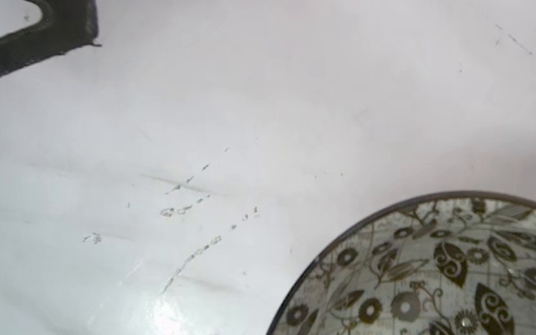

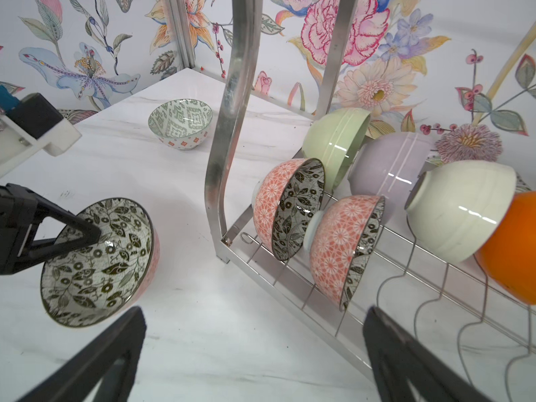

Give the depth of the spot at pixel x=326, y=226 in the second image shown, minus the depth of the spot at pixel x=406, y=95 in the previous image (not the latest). 4.3 cm
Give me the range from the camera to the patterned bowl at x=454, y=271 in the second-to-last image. 14.5 cm
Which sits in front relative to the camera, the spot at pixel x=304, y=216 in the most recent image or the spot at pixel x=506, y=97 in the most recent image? the spot at pixel x=304, y=216 in the most recent image
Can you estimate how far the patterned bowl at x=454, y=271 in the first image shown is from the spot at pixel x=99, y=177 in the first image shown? 15.9 cm
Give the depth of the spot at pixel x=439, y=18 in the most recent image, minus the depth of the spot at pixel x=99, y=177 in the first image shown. 13.8 cm
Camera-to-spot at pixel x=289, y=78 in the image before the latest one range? 19.3 cm
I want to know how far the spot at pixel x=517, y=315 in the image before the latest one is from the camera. 14.0 cm
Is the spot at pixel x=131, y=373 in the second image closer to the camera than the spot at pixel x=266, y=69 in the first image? yes
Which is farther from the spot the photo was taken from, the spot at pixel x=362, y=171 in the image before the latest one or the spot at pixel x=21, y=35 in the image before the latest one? the spot at pixel x=362, y=171 in the image before the latest one
